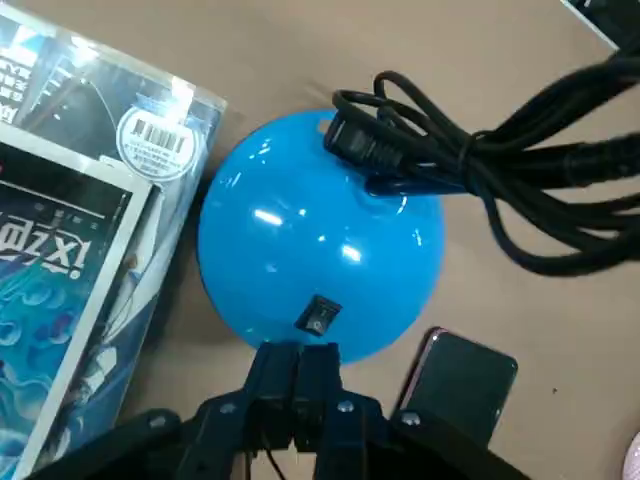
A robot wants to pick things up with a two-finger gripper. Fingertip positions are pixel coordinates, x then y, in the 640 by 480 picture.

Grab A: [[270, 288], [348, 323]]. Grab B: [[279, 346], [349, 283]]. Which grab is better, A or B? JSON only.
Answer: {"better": "A", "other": "blocked"}

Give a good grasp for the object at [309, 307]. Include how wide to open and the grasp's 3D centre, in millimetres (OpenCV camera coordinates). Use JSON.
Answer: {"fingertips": [[280, 290], [339, 323]], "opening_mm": 37, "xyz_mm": [-6, 33, 199]}

